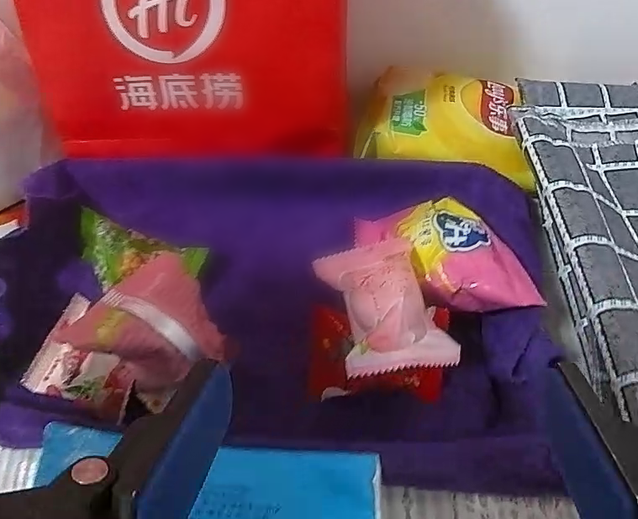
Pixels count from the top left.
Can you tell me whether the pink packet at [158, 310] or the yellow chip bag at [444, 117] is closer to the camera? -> The pink packet
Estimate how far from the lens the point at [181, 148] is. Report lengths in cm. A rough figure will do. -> 36 cm
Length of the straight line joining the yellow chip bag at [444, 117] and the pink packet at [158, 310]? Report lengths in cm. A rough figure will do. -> 25 cm
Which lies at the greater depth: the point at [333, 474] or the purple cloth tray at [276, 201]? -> The purple cloth tray at [276, 201]
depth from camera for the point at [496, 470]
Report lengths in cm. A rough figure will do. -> 22 cm
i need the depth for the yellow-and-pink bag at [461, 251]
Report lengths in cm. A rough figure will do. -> 26 cm
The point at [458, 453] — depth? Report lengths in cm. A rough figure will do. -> 22 cm
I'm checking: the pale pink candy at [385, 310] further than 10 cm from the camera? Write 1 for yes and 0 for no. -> 1
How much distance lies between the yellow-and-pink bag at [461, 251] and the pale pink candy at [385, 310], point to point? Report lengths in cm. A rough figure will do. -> 6 cm
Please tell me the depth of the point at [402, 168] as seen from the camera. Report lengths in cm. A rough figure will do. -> 35 cm
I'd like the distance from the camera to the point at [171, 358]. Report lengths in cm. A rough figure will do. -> 23 cm
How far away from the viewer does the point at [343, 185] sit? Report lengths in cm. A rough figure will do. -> 36 cm
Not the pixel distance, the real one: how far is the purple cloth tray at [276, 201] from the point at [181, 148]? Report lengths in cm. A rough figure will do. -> 8 cm
